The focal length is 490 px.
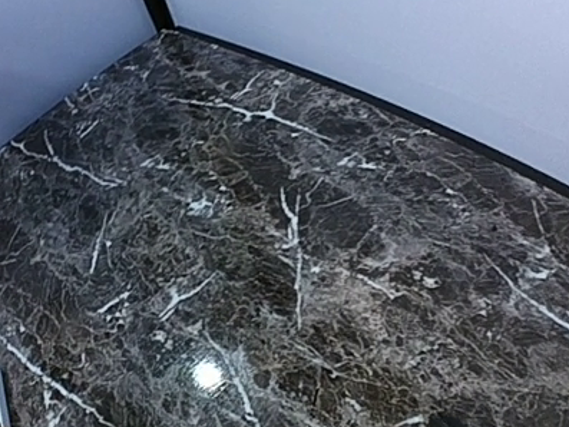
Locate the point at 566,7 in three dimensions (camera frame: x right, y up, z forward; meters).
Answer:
(0.257, 0.176, 0.365)

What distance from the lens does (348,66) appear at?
2.064ft

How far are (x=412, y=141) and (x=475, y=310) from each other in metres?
0.219

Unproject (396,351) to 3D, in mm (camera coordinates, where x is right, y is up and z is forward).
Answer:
(97, -116, 401)

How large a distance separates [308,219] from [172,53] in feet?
1.429

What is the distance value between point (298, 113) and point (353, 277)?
248 mm

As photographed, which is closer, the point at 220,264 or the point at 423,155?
the point at 220,264

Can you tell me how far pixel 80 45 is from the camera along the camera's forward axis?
78.9 centimetres

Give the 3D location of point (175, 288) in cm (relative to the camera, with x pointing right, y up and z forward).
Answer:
(-10.8, -7.6, 48.0)

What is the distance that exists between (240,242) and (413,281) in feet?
0.587

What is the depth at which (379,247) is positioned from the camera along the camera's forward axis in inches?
18.51

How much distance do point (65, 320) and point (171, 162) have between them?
235 millimetres

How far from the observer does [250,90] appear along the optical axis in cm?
66.4

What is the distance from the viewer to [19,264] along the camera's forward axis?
0.535m

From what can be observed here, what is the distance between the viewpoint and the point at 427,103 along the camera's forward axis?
0.573 meters

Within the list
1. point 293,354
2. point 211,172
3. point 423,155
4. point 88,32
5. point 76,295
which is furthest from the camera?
point 88,32

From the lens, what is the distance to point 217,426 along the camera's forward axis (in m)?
0.383

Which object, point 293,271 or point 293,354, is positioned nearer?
point 293,354

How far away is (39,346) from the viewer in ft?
1.496

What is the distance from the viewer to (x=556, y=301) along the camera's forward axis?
0.398 m

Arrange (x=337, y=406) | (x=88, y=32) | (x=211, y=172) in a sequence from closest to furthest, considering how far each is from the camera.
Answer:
(x=337, y=406), (x=211, y=172), (x=88, y=32)

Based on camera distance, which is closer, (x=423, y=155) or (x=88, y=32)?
(x=423, y=155)

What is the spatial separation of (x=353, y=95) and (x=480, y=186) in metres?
0.215
